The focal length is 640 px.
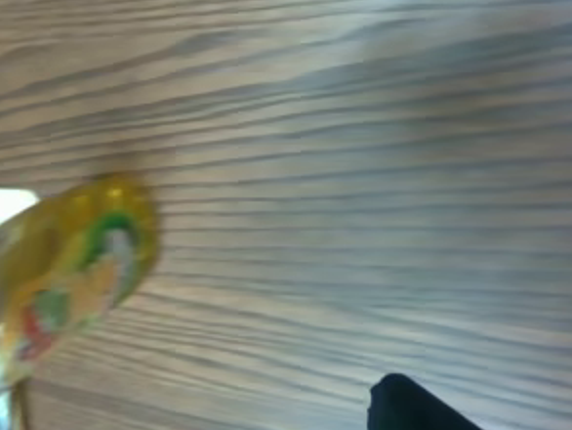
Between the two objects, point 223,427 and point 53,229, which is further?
point 223,427

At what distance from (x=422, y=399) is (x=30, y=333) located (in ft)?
0.567

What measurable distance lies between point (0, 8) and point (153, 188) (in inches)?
4.72

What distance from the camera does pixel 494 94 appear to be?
24.5cm

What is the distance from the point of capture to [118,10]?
0.905 ft

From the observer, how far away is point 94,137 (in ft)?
0.982

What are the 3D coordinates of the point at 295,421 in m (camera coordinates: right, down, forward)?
(0.003, 0.097, 0.314)

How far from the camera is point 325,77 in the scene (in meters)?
0.260

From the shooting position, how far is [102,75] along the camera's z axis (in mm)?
288

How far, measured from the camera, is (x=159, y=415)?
1.114 ft

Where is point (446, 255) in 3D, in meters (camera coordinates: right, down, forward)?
(0.062, 0.015, 0.269)

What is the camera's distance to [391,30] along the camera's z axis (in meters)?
0.248

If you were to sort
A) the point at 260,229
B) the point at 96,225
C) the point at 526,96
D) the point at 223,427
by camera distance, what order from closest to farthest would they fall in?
the point at 526,96 → the point at 96,225 → the point at 260,229 → the point at 223,427

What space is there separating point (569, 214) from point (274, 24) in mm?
131

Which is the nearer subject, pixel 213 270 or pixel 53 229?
pixel 53 229

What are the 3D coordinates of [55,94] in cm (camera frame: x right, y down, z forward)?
(-11.4, -5.9, 29.8)

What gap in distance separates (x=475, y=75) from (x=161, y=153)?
0.449 ft

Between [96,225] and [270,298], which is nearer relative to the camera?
[96,225]

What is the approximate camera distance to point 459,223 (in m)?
0.263

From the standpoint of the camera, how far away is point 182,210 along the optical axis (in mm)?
297

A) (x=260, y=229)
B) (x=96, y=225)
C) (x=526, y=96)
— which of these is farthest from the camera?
(x=260, y=229)

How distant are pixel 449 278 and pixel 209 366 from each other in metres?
0.124

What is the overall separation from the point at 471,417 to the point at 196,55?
191 mm
